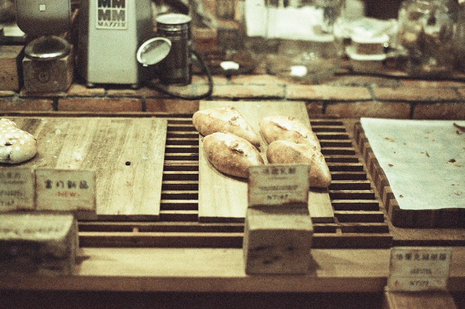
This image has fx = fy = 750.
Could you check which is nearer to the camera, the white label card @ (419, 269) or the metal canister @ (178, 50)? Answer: The white label card
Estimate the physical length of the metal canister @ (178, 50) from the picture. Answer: 139 mm
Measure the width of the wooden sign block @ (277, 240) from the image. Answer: 95 mm
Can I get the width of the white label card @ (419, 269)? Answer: 88 mm
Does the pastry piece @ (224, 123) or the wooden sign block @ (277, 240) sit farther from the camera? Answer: The pastry piece
